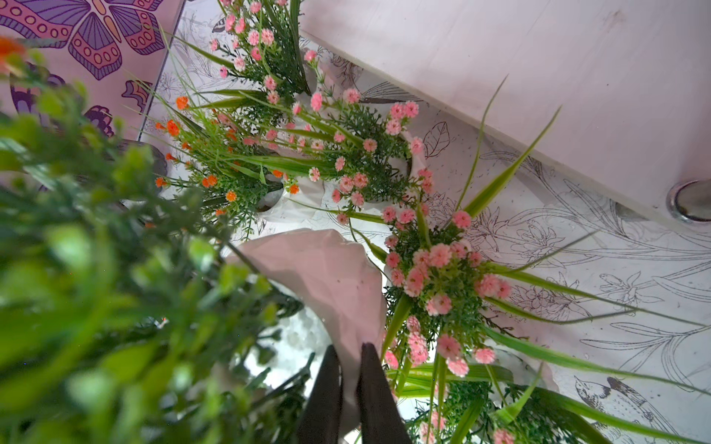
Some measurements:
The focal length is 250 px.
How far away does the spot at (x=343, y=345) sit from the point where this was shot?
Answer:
87 mm
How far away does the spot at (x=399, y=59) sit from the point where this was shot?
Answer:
259 mm
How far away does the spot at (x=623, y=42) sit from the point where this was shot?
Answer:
196 mm
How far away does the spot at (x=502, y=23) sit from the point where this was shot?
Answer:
227 mm
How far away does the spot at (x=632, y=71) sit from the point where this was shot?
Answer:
193 mm
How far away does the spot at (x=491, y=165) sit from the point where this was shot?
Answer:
281 mm
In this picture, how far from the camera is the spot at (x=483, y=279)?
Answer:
129 mm
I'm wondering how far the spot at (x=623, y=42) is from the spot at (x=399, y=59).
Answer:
178 mm
